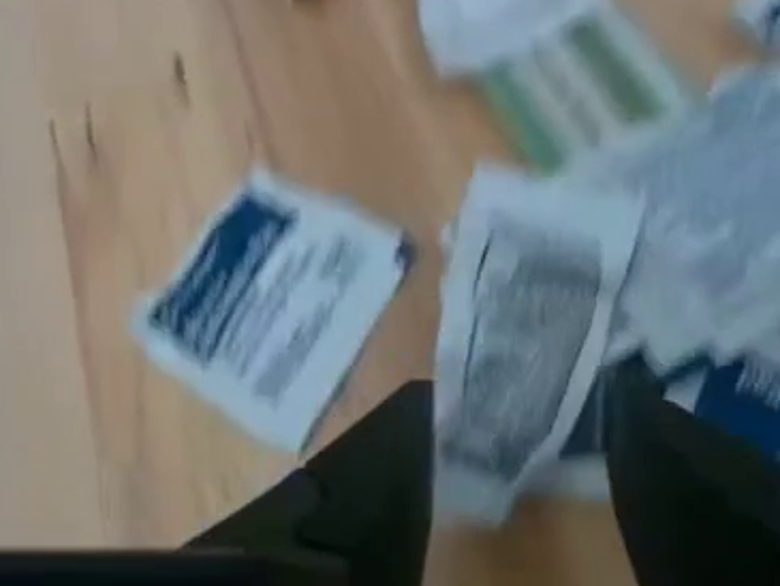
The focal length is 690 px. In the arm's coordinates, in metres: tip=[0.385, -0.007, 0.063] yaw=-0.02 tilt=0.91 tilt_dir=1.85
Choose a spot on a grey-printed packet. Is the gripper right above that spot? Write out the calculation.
Grey-printed packet: at (516, 341)
Where the gripper would land: (547, 441)
Gap right in the picture ≈ -0.003 m
Gap up in the picture ≈ 0.018 m
Picture right, in the arm's axes = (cos(yaw), sin(yaw)) = (cos(-0.02), sin(-0.02)) = (1.000, -0.020)
Picture up, in the arm's axes = (-sin(yaw), cos(yaw)) = (0.020, 1.000)
Move = gap right · picture right + gap up · picture up = -0.003 · (1.000, -0.020) + 0.018 · (0.020, 1.000) = (-0.003, 0.018) m
Goal = tip + move = (0.385, -0.007) + (-0.003, 0.018) = (0.382, 0.011) m
Distance to move = √((-0.003)² + 0.018²) = 0.018 m
Lined up (within 0.02 m)? 0.018 < 0.02, so yes
